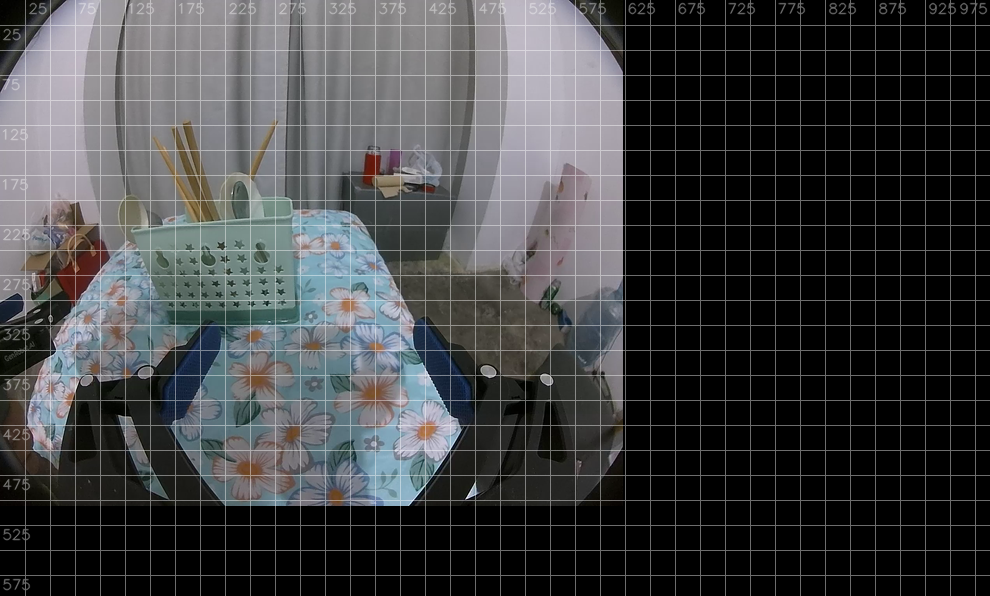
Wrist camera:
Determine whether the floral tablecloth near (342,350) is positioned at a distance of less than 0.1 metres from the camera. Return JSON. {"estimate": false}
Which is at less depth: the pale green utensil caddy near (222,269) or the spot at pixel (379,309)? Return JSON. {"estimate": "pale green utensil caddy near (222,269)"}
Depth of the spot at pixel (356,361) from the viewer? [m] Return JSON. {"estimate_m": 0.247}
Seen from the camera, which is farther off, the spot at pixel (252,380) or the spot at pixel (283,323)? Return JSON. {"estimate": "spot at pixel (283,323)"}
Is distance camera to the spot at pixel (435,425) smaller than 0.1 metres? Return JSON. {"estimate": false}
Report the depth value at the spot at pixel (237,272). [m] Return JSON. {"estimate_m": 0.257}
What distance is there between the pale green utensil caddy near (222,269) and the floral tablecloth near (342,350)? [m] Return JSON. {"estimate_m": 0.165}
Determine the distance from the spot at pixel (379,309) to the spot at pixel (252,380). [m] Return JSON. {"estimate_m": 0.188}
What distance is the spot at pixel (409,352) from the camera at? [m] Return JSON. {"estimate_m": 0.254}
